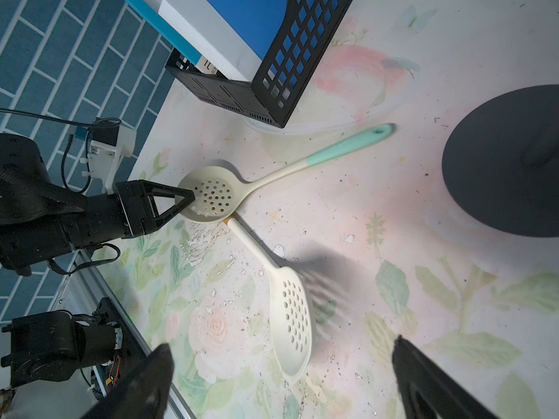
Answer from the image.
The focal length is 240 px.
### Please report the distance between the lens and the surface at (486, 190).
9.3 in.

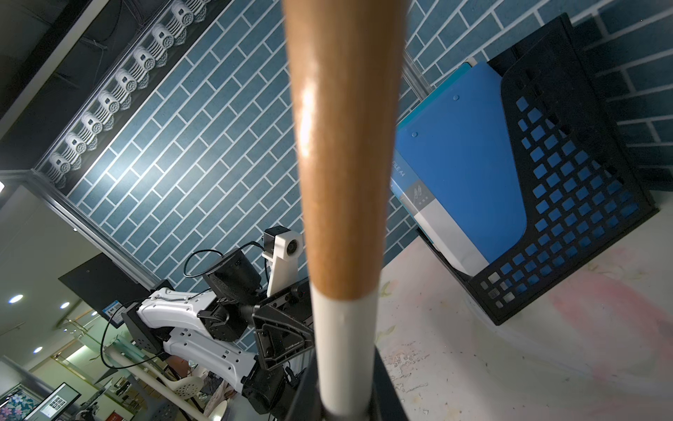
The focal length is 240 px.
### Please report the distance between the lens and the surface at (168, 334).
19.1 in.

